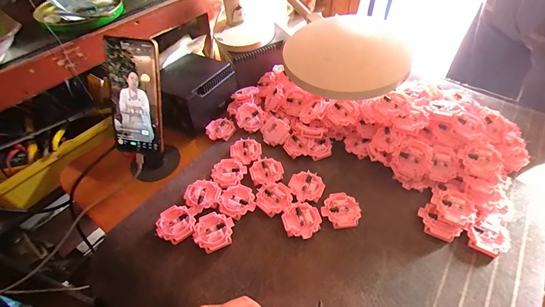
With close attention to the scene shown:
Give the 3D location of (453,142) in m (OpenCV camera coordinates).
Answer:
(0.273, -0.017, 0.424)

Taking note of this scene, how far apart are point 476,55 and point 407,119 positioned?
1.761 ft

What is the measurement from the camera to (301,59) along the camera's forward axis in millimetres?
262

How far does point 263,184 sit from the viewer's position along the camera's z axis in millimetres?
437

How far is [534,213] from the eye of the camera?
0.413 m

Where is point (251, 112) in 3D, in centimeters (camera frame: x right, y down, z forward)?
(-3.8, -7.6, 52.4)

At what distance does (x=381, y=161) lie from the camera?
45.7cm

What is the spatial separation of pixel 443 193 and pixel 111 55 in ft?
1.650

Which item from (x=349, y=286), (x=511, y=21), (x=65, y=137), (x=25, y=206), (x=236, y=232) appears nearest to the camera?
(x=349, y=286)

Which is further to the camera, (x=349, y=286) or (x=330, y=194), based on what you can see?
(x=330, y=194)

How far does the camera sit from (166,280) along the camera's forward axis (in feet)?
1.159

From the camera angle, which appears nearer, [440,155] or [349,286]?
[349,286]

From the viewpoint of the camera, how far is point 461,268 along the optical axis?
36.4 cm

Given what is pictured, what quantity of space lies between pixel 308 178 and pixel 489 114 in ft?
1.017

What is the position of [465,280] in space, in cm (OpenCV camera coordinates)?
(24.2, 15.9, 35.5)

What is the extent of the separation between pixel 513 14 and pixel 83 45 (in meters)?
0.823

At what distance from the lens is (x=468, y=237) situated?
15.00 inches

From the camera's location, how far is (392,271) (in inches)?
14.18

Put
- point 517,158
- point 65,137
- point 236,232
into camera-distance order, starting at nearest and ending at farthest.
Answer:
point 236,232 → point 517,158 → point 65,137

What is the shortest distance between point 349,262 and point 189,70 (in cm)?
44.8

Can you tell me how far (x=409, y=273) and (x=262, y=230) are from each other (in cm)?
19.7

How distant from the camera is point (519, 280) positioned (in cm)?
35.4

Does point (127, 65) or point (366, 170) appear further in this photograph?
point (366, 170)
